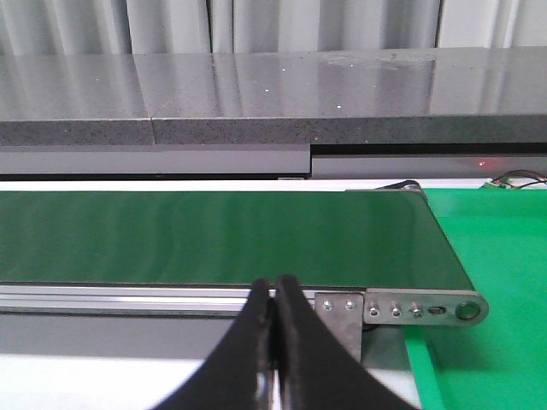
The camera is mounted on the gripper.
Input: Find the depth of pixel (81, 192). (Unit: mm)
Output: 437
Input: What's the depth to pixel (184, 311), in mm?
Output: 305
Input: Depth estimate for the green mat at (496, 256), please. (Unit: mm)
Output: 427
